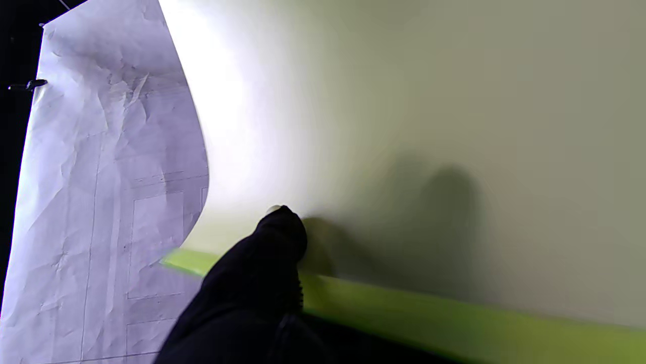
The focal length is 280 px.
[request] Please tell me the depth of the spot at (36, 238) as seen from the camera.
[reply] Measured from the camera, the spot at (36, 238) is 64.2 centimeters away.
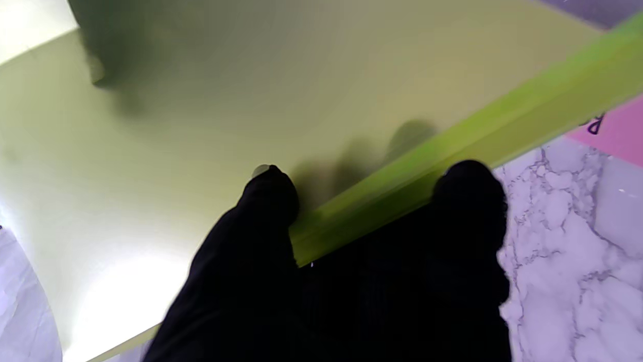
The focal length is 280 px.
[request] Please tell me the depth of the spot at (385, 211) as seen from the camera.
[reply] Measured from the camera, the spot at (385, 211) is 9.6 centimeters away.
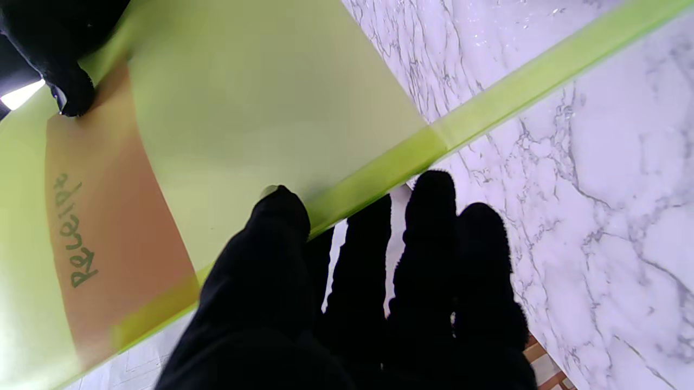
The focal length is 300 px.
[request] Please tell me the depth of the spot at (42, 103) as seen from the camera.
[reply] Measured from the camera, the spot at (42, 103) is 20.4 centimeters away.
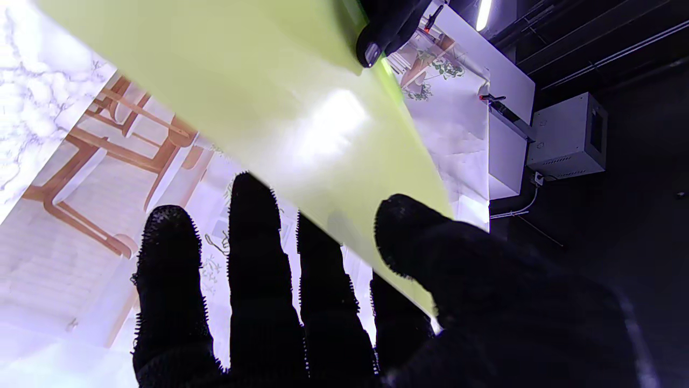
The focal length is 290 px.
[request] Please tell me the depth of the spot at (483, 193) as seen from the camera.
[reply] Measured from the camera, the spot at (483, 193) is 104.6 centimeters away.
